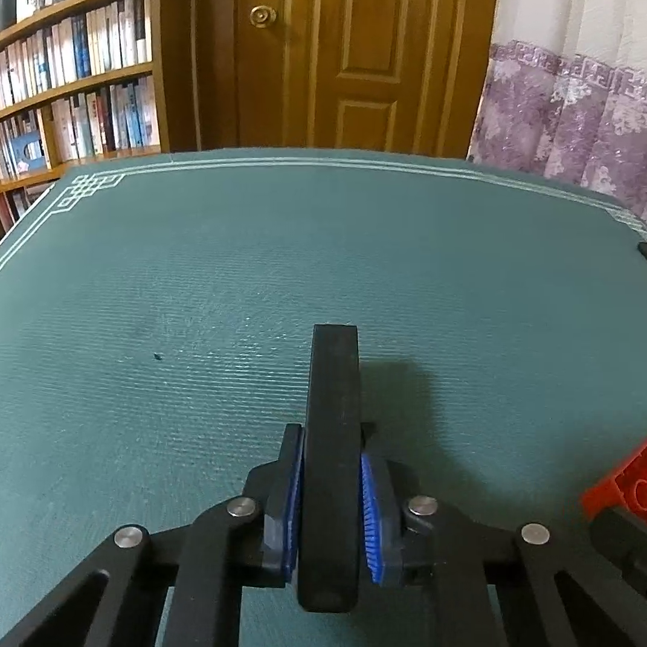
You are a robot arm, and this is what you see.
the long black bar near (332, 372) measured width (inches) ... 0.7
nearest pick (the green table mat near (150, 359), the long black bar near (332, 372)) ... long black bar
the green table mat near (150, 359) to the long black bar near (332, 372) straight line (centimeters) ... 10.3
